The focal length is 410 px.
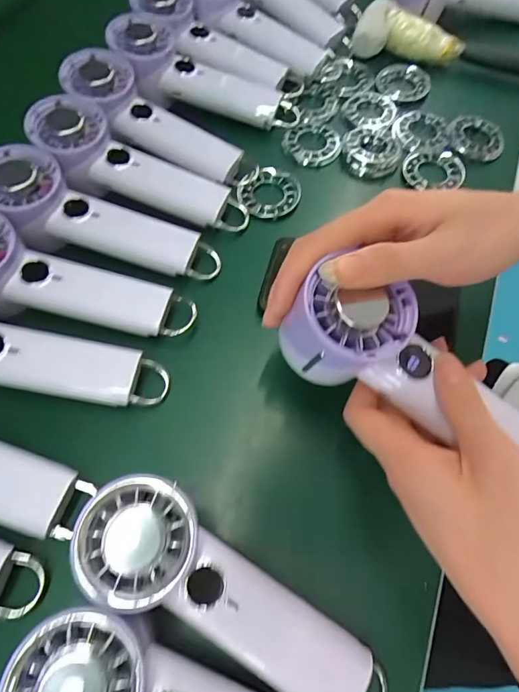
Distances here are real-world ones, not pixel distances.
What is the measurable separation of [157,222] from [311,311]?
0.192 m

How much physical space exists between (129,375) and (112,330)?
42mm

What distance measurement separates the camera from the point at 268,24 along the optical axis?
1.457 ft

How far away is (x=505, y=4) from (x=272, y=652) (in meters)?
0.770

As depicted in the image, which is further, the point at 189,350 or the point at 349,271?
the point at 189,350

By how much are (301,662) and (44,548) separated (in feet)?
0.553

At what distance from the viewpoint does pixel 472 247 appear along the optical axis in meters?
0.195

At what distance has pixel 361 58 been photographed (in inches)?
18.51

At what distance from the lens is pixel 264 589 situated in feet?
0.754

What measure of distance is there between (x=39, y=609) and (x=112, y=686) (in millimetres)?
84

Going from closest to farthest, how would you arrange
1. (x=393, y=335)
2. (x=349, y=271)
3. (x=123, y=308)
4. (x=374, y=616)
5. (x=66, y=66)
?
(x=349, y=271) < (x=393, y=335) < (x=374, y=616) < (x=123, y=308) < (x=66, y=66)

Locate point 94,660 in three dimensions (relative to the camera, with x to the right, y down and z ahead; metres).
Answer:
(-0.078, 0.148, 0.193)

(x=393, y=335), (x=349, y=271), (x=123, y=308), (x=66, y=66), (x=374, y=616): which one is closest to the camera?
(x=349, y=271)

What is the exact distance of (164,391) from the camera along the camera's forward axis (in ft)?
1.000

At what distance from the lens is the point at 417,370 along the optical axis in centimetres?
22.4

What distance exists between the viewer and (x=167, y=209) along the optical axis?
0.360 m

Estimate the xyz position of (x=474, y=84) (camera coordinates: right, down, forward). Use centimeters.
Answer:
(26.4, -32.2, 49.5)

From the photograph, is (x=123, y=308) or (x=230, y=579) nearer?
(x=230, y=579)

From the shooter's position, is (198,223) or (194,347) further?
(198,223)

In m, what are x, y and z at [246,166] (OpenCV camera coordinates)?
(-0.013, -0.173, 0.390)

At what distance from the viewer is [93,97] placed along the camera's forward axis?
35.1cm

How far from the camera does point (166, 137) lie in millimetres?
379

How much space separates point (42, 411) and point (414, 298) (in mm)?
264
